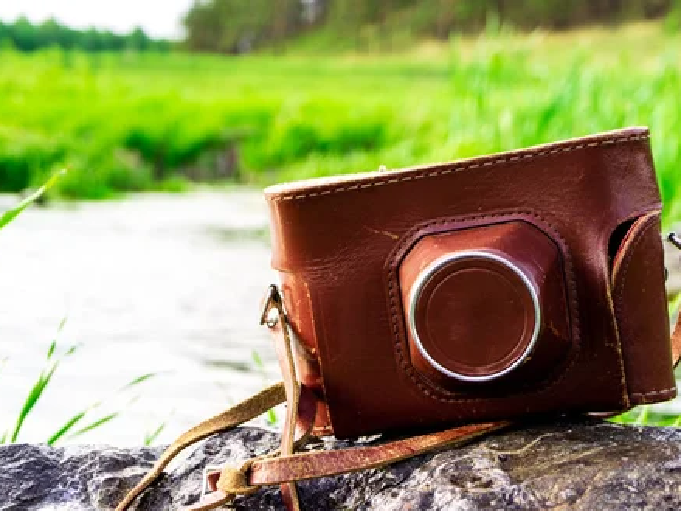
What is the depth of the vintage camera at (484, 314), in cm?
49.9
